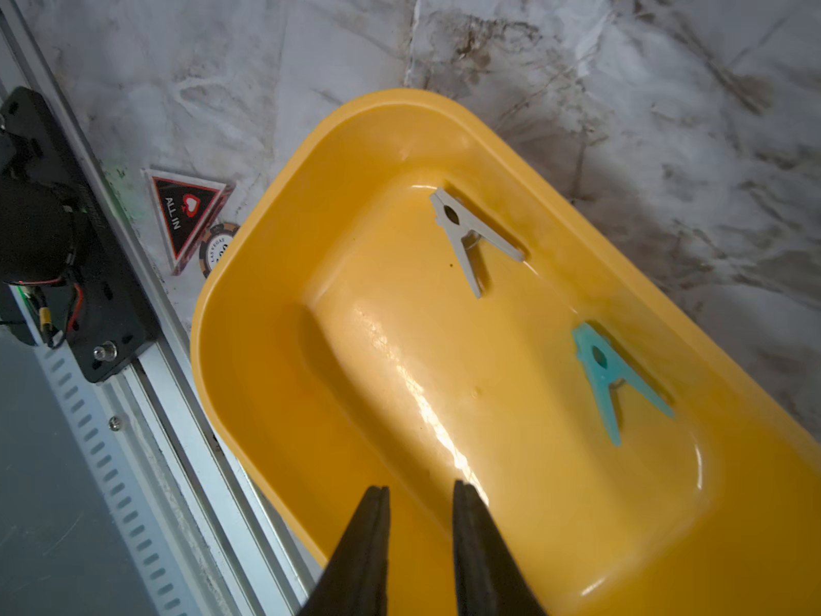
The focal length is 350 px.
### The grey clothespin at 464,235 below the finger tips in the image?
no

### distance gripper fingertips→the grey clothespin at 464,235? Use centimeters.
12.4 centimeters

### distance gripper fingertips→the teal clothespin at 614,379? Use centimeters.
12.2 centimeters

